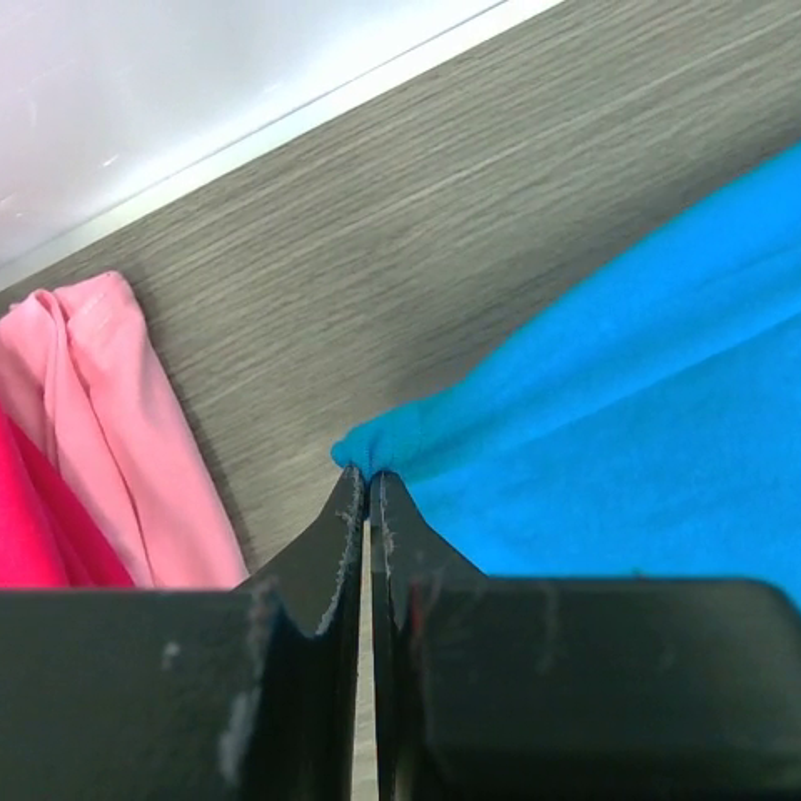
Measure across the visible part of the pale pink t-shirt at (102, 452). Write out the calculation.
Physical size ~ 4.9 cm
Opposite edges: (58, 471), (184, 418)
Apparent size = sqrt((184 - 58)**2 + (471 - 418)**2) = 137 px
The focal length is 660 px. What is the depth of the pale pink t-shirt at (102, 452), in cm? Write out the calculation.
Depth = focal length * physical size / apparent size = 660 * 4.9 / 137 = 23.6 cm
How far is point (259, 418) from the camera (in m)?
0.257
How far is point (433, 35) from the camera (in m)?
0.253
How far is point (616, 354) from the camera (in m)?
0.226
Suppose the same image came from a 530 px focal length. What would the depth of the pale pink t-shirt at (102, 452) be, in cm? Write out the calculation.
Depth = focal length * physical size / apparent size = 530 * 4.9 / 137 = 19.0 cm
